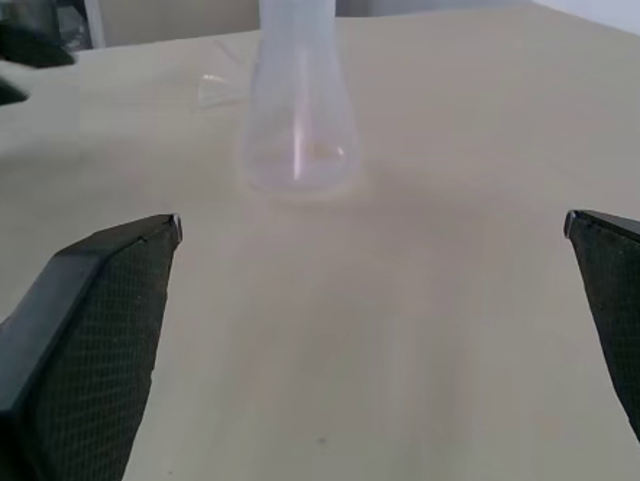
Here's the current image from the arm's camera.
Q: What depth would a depth sensor at the camera report for the spot at (291, 90)?
[A] 0.189 metres
[B] 0.318 metres
[C] 0.535 metres
A: B
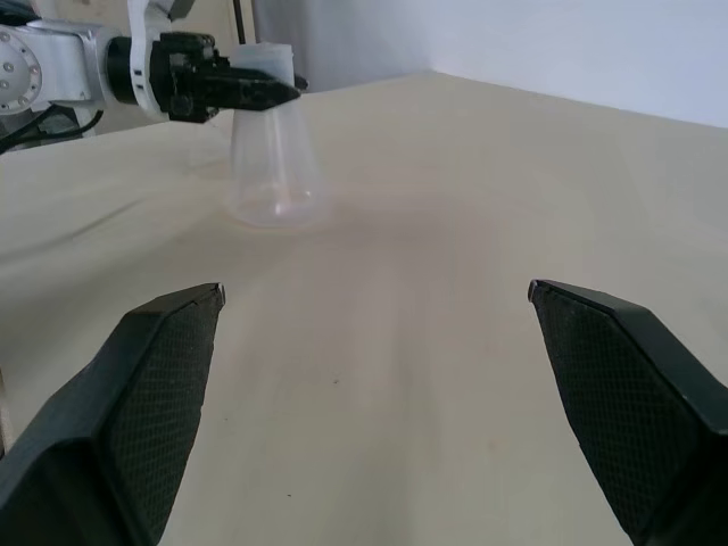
Q: What depth would a depth sensor at the camera report for the spot at (56, 48)?
[A] 0.278 metres
[B] 0.132 metres
A: A
